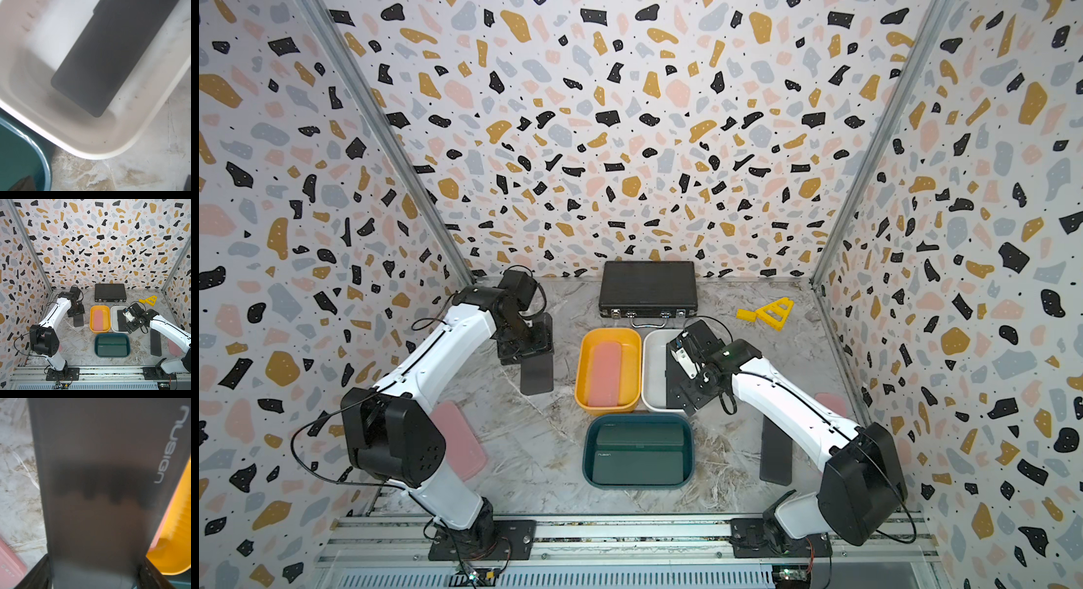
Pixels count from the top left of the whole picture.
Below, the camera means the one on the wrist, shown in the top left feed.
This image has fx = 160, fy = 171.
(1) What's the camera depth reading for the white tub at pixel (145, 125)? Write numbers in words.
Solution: fifteen centimetres
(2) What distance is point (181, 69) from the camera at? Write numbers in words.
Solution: fifteen centimetres
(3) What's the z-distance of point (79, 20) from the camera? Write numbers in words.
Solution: twenty centimetres
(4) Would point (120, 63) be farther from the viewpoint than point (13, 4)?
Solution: yes
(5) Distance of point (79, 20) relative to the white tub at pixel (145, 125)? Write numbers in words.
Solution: fourteen centimetres
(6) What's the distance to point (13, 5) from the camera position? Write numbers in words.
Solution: fifteen centimetres
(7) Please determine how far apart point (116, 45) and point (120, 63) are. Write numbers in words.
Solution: two centimetres
